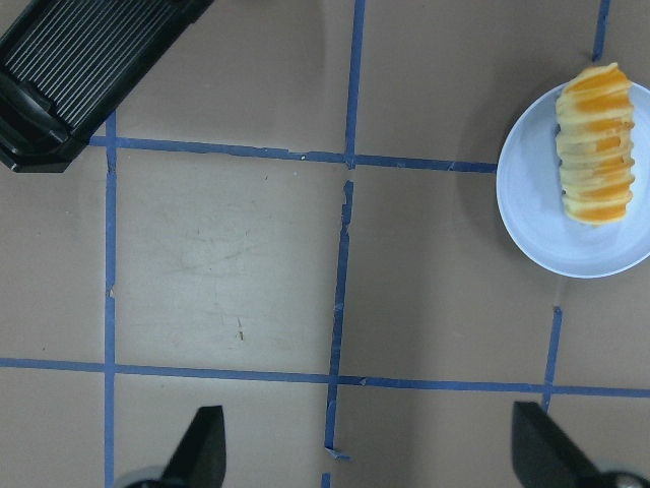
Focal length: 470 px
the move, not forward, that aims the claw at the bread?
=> It needs 229 mm to the right and 154 mm up.
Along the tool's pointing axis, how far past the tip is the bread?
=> Roughly 280 mm ahead of the tips.
